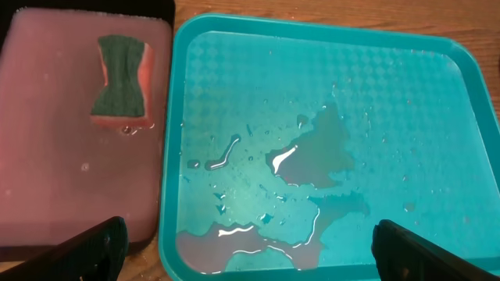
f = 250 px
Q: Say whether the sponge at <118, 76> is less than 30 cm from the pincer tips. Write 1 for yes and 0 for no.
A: 1
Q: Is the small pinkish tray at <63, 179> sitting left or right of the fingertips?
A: Left
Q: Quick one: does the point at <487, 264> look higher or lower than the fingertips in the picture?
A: Lower
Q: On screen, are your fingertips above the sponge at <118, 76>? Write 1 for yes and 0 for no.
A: 0
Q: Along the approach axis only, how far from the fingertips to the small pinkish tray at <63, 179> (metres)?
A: 0.125 m
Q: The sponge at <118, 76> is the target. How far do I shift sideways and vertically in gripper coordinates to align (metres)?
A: Left: 0.130 m and up: 0.020 m
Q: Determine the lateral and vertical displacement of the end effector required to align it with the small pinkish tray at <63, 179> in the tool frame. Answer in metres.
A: Left: 0.176 m and down: 0.064 m
